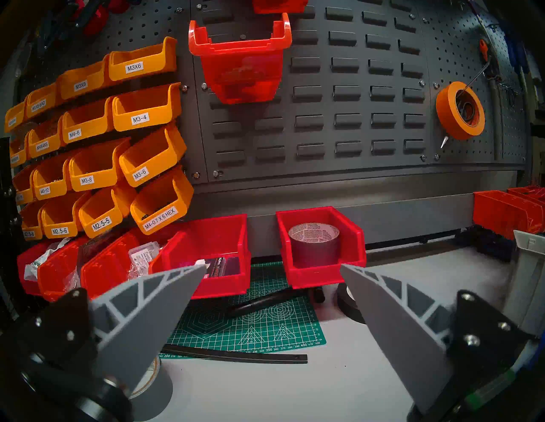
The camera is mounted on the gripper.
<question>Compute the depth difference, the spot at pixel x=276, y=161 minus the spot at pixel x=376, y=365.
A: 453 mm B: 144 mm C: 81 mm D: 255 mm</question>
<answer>B</answer>
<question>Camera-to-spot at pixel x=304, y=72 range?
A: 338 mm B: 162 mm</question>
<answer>A</answer>
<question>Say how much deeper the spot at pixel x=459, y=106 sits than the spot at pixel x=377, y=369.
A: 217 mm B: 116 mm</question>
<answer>B</answer>
